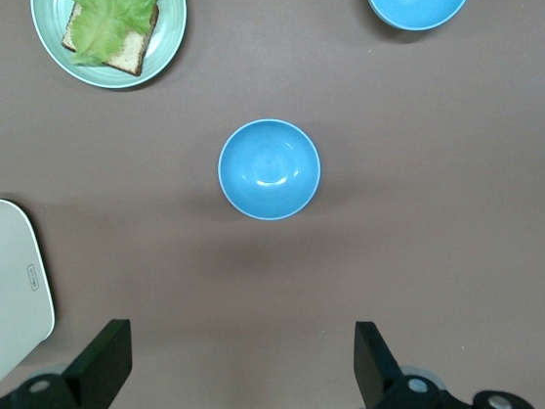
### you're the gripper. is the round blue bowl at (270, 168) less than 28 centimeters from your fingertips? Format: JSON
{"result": false}

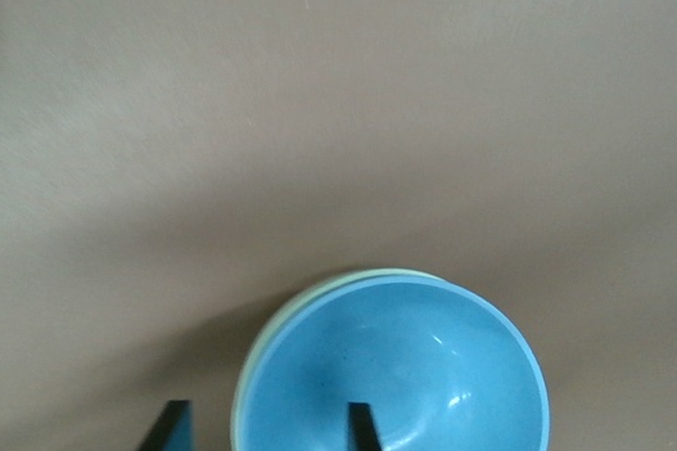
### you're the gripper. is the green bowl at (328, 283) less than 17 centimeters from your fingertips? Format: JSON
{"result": true}

